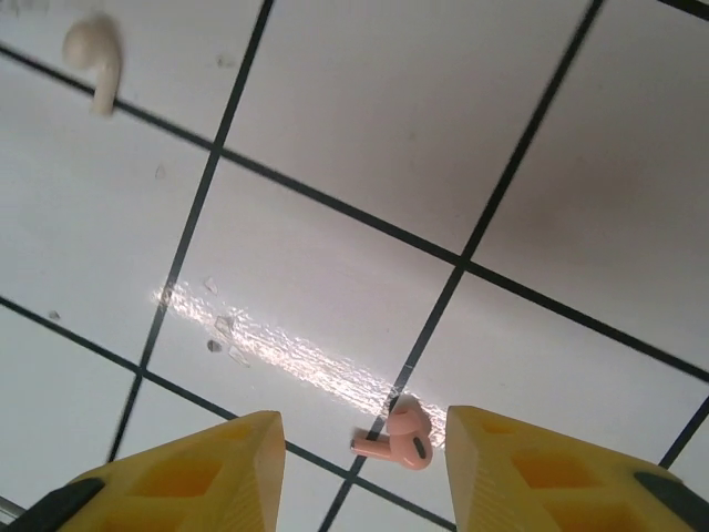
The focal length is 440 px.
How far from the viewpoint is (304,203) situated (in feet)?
0.53

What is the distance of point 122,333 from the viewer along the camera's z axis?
18.4cm

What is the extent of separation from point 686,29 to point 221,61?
15.1 centimetres

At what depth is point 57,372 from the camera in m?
0.19

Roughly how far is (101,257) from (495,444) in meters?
0.17

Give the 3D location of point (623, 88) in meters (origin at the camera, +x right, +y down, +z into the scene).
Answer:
(0.086, -0.058, 0.139)

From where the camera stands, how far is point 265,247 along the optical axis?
16.7cm

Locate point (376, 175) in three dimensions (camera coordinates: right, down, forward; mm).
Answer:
(8, -34, 156)

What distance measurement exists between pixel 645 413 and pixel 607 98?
0.11 metres

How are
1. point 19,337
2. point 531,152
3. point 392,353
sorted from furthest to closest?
point 19,337, point 392,353, point 531,152

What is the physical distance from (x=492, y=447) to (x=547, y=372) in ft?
0.34

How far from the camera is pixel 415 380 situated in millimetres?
169

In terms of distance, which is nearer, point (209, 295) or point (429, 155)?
point (429, 155)

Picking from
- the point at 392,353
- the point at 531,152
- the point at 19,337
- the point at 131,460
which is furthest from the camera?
the point at 19,337

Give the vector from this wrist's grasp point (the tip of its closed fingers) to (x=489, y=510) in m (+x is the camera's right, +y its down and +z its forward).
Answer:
(0.018, 0.001, -0.028)

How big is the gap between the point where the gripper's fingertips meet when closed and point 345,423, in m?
0.09

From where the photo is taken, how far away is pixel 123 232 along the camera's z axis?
175 mm

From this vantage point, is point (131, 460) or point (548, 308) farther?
point (548, 308)

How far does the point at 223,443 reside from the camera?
0.07 meters

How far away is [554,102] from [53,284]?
0.21 m

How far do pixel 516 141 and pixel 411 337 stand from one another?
0.258 ft

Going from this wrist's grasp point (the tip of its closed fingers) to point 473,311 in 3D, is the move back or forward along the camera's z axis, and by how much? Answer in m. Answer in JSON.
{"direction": "forward", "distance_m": 0.067}

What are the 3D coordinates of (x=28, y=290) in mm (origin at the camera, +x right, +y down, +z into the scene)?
(-141, 9, 187)

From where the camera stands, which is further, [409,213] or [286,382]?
[286,382]

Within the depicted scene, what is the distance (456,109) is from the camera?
147mm

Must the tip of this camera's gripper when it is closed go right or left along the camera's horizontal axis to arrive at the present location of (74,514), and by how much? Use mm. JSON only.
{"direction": "left", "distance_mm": 38}

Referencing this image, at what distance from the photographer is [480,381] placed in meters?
0.17
